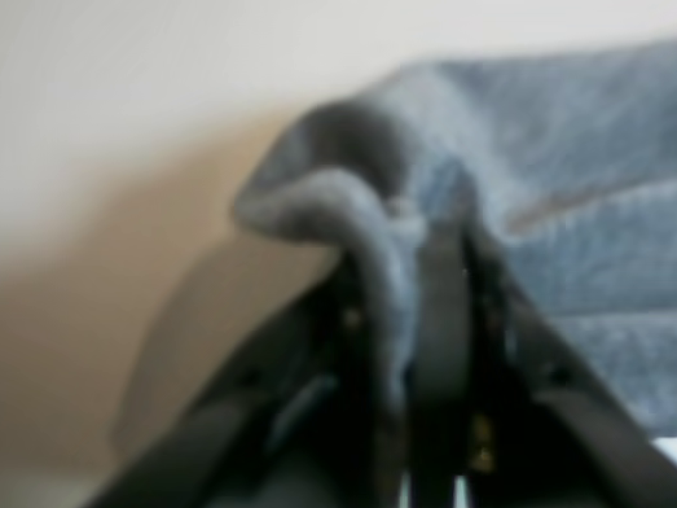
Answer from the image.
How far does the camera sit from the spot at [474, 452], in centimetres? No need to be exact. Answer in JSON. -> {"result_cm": 10}
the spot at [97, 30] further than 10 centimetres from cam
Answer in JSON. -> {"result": true}
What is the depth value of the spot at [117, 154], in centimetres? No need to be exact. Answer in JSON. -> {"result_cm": 20}
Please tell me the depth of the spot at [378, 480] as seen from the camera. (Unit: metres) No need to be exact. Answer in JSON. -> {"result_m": 0.10}
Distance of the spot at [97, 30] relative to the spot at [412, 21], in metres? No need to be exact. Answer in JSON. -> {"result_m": 0.09}
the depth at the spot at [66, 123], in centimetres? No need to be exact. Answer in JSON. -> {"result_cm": 21}
